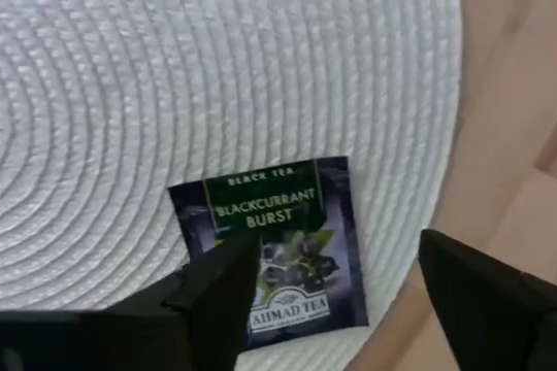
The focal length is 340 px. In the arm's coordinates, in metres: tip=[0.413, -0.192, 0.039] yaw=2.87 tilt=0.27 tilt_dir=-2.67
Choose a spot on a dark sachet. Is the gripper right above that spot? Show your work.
Dark sachet: at (285, 201)
Going straight down, the gripper lands at: (329, 226)
Gap right in the picture ≈ -0.018 m
Gap up in the picture ≈ 0.012 m
Picture right, in the arm's axes = (cos(yaw), sin(yaw)) = (cos(2.87), sin(2.87)) = (-0.963, 0.268)
Picture up, in the arm's axes = (-sin(yaw), cos(yaw)) = (-0.268, -0.963)
Move = gap right · picture right + gap up · picture up = -0.018 · (-0.963, 0.268) + 0.012 · (-0.268, -0.963) = (0.014, -0.016) m
New position = tip + move = (0.413, -0.192) + (0.014, -0.016) = (0.427, -0.208) m
Distance to move = √(0.014² + (-0.016)²) = 0.021 m
Lined up (within 0.02 m)? 0.021 ≥ 0.02, so no
